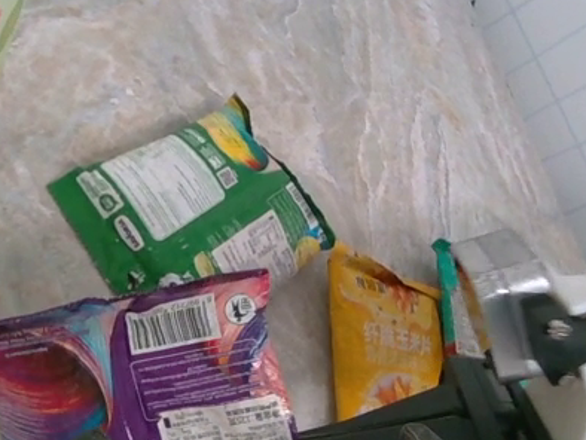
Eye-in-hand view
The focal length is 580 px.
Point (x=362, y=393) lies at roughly 39.4 centimeters from the camera.
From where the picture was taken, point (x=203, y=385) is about 21.4 centimeters away.
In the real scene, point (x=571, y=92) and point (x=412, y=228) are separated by 42.2 centimeters, point to point.
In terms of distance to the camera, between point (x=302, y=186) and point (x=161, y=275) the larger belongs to point (x=302, y=186).
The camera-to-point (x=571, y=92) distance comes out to 82.0 centimeters.
